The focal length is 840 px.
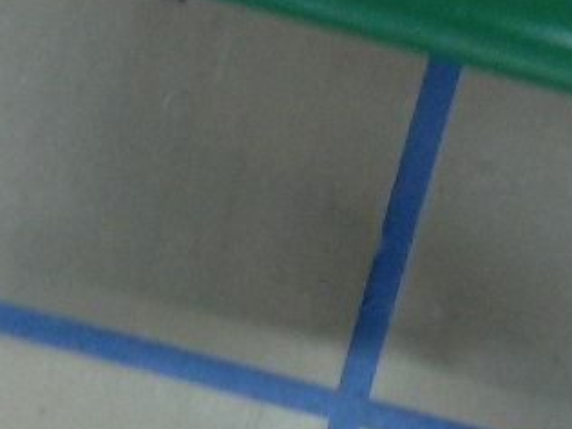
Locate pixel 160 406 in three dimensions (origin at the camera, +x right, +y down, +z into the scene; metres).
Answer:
(-0.039, 0.059, 0.255)

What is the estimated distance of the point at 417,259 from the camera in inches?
9.93

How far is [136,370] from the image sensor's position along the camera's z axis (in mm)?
254

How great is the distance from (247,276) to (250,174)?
3.1 centimetres

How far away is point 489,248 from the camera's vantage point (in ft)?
0.83

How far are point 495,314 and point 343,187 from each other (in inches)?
2.38

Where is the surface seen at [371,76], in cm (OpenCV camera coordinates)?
(2.5, -4.0, 24.8)

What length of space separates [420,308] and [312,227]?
41 mm

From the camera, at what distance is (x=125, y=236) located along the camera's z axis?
25.2cm

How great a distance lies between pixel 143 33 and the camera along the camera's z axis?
24.8 cm

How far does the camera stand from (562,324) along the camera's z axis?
0.833ft

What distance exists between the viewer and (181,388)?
10.02 inches

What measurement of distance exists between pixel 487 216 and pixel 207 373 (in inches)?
3.83

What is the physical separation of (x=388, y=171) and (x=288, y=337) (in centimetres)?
5.9

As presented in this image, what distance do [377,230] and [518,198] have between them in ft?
0.14

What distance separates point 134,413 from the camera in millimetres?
255

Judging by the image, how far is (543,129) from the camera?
0.25 m

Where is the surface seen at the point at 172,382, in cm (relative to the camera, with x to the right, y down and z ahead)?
(-3.5, 5.2, 25.4)
